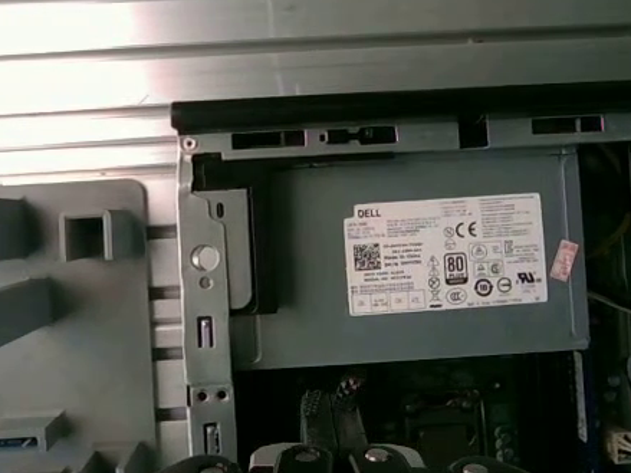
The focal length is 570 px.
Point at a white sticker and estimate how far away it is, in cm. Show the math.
Position in the image: (437, 252)
Edges: (347, 260), (543, 248)
Apparent size = sqrt((543 - 347)^2 + (260 - 248)^2) = 196 px
Physical size: about 7.7 cm
Distance from the camera = focal length * physical size / apparent size = 570 * 7.7 / 196 = 22.4 cm
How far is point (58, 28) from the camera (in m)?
0.378
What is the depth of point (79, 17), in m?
0.378
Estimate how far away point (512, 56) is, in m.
0.382
